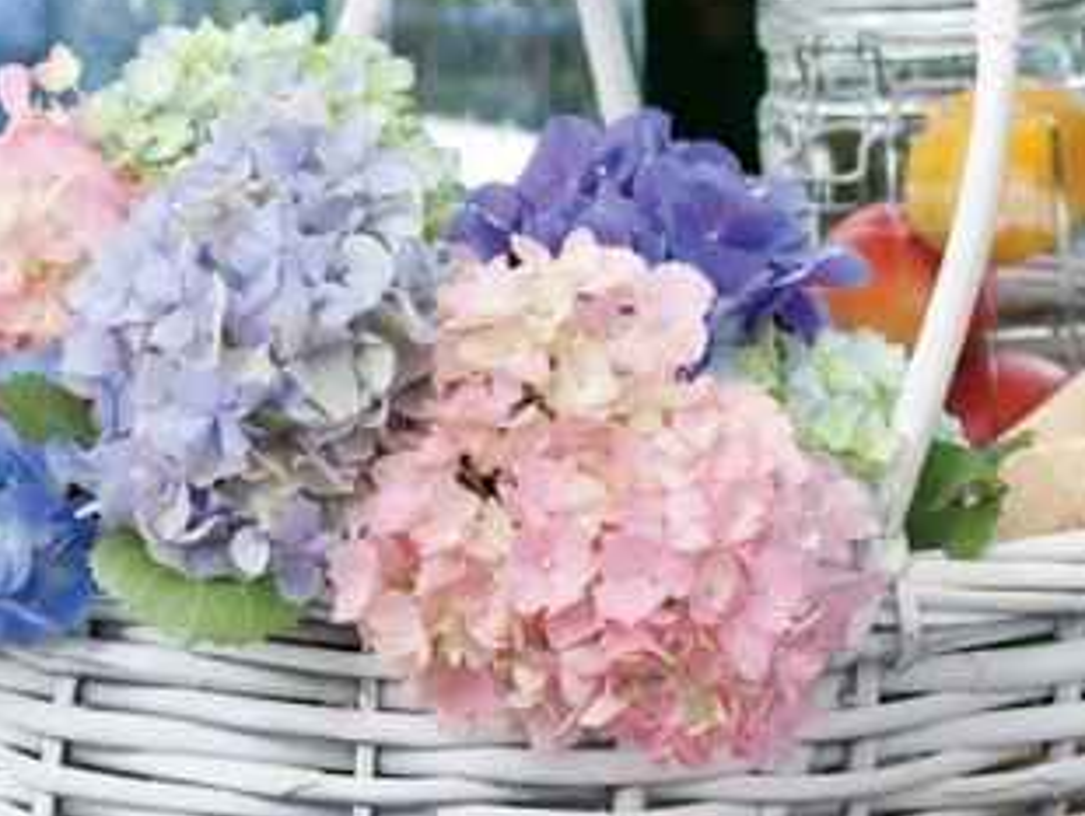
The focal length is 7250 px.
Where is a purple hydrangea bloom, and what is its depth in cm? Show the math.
Pixel: (253, 344)
Edges: (183, 569), (327, 124)
Span in the image = sqrt((327 - 183)**2 + (569 - 124)**2) = 468 px
True span ~ 14.1 cm
Distance from the camera = focal length * true span / span in the image = 7250 * 14.1 / 468 = 218.4 cm
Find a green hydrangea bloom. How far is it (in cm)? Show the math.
Pixel: (246, 82)
Edges: (85, 106), (411, 89)
Span in the image = sqrt((411 - 85)**2 + (106 - 89)**2) = 326 px
True span ~ 10.3 cm
Distance from the camera = focal length * true span / span in the image = 7250 * 10.3 / 326 = 229.1 cm
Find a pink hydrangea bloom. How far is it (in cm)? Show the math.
Pixel: (607, 523)
Edges: (439, 348), (796, 726)
Span in the image = sqrt((796 - 439)**2 + (726 - 348)**2) = 520 px
True span ~ 15.5 cm
Distance from the camera = focal length * true span / span in the image = 7250 * 15.5 / 520 = 216.1 cm
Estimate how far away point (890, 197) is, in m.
2.592
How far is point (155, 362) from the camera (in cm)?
217.9
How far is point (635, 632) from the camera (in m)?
2.151
